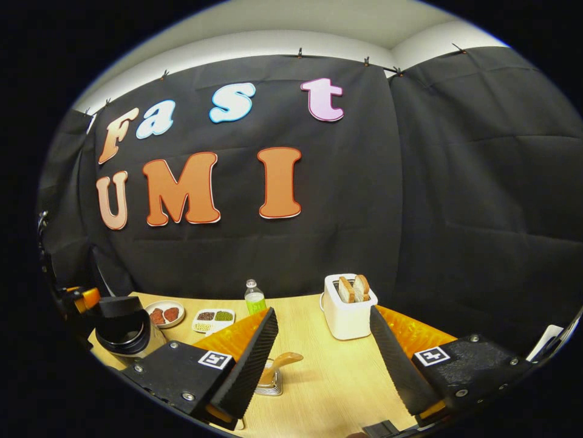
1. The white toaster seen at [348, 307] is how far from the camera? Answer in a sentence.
The depth of the white toaster seen at [348, 307] is 42.1 centimeters.
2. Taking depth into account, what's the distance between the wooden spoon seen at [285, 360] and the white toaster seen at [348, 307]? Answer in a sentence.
The straight-line distance between the wooden spoon seen at [285, 360] and the white toaster seen at [348, 307] is 22.3 centimeters.
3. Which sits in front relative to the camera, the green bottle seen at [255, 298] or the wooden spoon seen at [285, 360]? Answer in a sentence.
Comparing how far the green bottle seen at [255, 298] and the wooden spoon seen at [285, 360] are from the camera, the nearer is the wooden spoon.
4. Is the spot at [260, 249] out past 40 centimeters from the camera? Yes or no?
Yes.
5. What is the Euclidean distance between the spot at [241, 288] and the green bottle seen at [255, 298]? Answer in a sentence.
As the crow flies, the spot at [241, 288] to the green bottle seen at [255, 298] is 26.5 centimeters.
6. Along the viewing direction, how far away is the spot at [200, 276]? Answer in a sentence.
In camera coordinates, the spot at [200, 276] has a depth of 75.1 centimeters.
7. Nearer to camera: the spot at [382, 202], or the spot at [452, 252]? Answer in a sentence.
In the comparison between the spot at [382, 202] and the spot at [452, 252], the closer to the camera is the spot at [452, 252].
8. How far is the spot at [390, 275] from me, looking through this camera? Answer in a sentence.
Measured from the camera, the spot at [390, 275] is 81.3 centimeters away.
